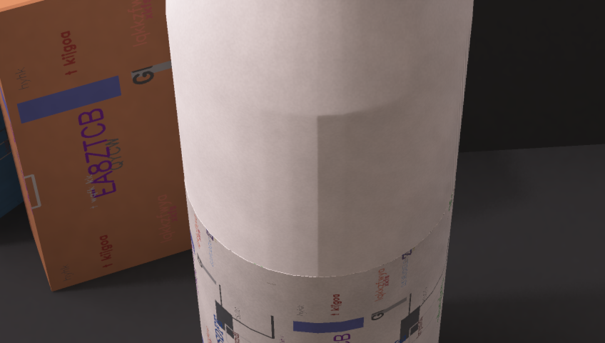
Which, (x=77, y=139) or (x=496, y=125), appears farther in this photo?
(x=496, y=125)

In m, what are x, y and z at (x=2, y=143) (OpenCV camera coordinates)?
(-0.125, -0.011, 0.668)

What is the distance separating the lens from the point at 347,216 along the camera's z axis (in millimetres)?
468

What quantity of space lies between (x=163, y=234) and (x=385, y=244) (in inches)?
8.04

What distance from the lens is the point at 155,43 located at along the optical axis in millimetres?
582

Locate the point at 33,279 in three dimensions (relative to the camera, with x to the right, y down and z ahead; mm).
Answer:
(-114, 46, 679)

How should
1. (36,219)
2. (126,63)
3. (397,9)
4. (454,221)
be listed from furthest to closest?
(454,221) > (36,219) > (126,63) > (397,9)

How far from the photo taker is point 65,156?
0.611 m

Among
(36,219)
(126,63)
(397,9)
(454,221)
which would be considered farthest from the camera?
(454,221)

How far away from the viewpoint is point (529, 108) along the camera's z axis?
2.287 ft

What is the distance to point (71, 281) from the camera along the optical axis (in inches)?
26.51

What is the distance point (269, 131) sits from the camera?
440mm

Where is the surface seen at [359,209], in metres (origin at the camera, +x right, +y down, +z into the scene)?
(0.017, 0.011, 0.467)

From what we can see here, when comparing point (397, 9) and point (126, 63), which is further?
point (126, 63)

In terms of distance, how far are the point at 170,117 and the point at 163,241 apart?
78mm

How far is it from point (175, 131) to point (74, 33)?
0.075 meters

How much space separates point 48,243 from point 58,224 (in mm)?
12

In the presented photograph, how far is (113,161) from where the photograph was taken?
2.046 ft

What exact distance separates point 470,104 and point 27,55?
0.214 meters

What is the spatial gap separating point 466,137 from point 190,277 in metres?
0.138

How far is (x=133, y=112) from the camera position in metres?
0.606

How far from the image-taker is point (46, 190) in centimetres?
62.3

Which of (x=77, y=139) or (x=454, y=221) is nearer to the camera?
(x=77, y=139)
